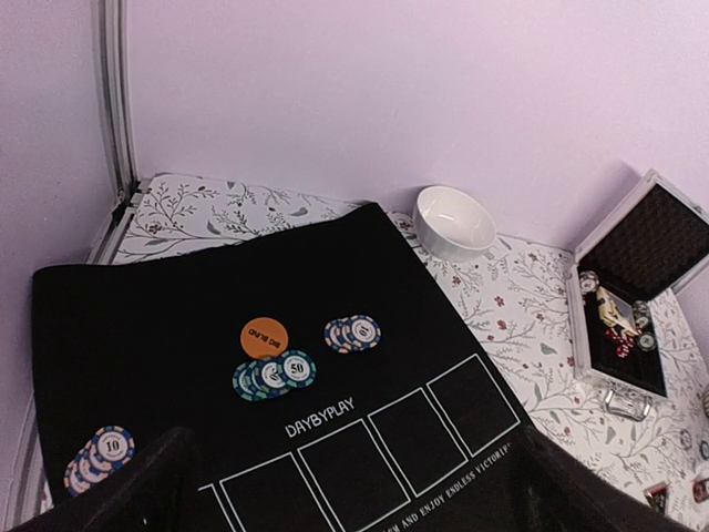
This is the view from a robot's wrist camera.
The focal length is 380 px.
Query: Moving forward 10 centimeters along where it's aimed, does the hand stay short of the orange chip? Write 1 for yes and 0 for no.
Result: 1
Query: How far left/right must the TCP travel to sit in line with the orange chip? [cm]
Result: Left: 8.8 centimeters.
